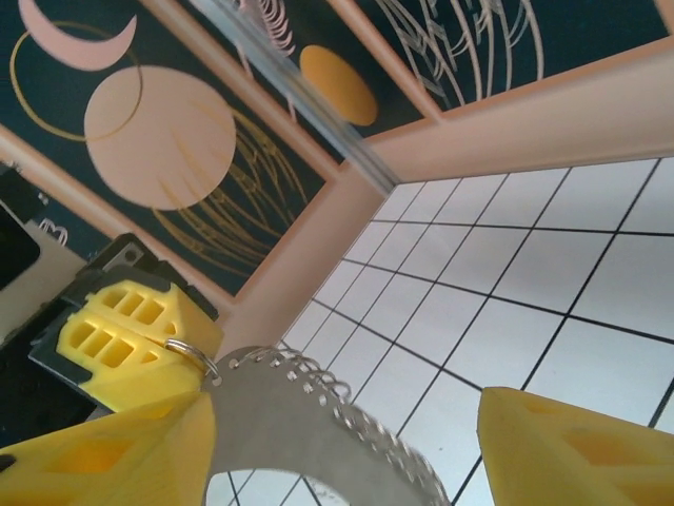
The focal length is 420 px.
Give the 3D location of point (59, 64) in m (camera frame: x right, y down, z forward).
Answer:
(-0.451, -0.313, 0.670)

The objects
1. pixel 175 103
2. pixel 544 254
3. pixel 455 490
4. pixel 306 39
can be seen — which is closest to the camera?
pixel 455 490

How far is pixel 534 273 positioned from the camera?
1.477 ft

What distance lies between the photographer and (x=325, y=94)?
806mm

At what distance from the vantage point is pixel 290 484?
20.46 inches

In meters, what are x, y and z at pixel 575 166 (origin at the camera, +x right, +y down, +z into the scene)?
(0.296, -0.113, 0.512)

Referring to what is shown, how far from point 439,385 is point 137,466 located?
0.425 meters

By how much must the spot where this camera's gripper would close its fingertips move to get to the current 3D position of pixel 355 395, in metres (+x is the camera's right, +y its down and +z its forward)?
(0.022, 0.145, 0.446)

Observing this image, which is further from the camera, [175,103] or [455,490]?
[175,103]

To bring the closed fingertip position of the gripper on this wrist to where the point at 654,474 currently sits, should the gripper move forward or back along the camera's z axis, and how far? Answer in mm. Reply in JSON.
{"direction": "back", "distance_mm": 36}

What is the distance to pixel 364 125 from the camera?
813 millimetres

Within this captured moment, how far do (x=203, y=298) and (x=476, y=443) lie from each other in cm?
28.2

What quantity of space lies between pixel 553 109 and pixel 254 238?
21.99 inches

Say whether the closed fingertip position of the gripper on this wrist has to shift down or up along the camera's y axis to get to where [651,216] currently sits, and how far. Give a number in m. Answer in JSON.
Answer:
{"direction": "up", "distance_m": 0.073}

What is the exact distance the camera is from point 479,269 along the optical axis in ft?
1.710

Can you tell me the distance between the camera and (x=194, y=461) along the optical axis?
0.271ft

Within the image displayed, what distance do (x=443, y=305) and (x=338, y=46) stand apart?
438mm

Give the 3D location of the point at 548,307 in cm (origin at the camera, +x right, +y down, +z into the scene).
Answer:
(21.0, 4.9, 41.0)

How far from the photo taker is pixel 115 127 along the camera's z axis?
714 millimetres

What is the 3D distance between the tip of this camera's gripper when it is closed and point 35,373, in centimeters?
15.7

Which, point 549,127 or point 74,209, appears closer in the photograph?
point 549,127

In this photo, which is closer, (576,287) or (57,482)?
(57,482)

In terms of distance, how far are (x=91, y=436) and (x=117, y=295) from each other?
122mm

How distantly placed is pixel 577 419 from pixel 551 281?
15.61 inches

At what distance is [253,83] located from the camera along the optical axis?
0.799m

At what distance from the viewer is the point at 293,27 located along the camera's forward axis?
69.2cm

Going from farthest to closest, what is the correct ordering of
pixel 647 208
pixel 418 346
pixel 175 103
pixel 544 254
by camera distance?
1. pixel 175 103
2. pixel 418 346
3. pixel 544 254
4. pixel 647 208
